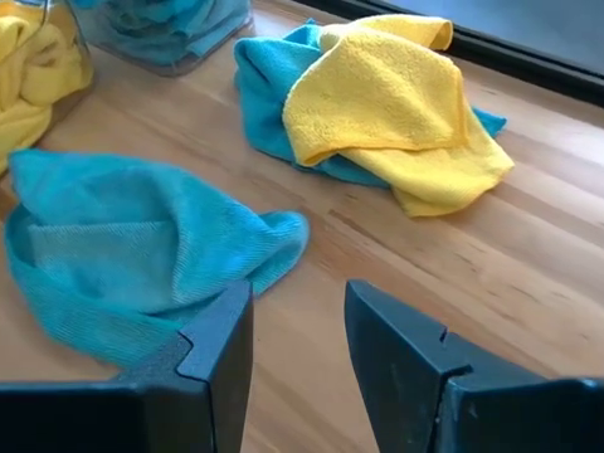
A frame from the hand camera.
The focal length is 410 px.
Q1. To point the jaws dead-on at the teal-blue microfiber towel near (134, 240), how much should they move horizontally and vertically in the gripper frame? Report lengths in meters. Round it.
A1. Left: 0.11 m / down: 0.06 m.

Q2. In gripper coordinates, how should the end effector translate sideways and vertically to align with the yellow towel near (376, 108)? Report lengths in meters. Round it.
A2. Right: 0.07 m / up: 0.03 m.

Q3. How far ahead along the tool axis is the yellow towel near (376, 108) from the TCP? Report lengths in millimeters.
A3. 232 mm.

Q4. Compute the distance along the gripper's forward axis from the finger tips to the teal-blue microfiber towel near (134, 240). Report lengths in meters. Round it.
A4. 0.19 m.

